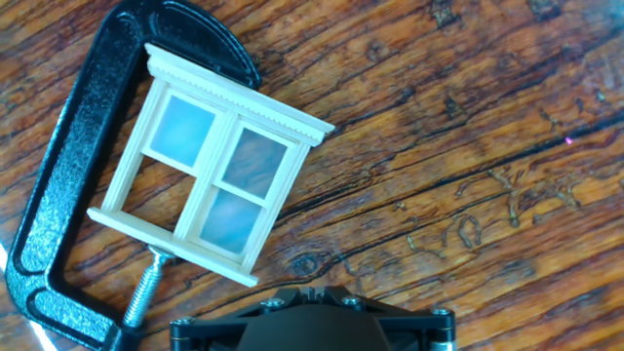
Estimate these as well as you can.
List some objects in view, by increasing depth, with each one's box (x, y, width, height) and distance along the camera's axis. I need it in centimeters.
1. white miniature window frame: [88, 44, 245, 243], 36.6 cm
2. black metal C-clamp: [5, 0, 256, 351], 36.7 cm

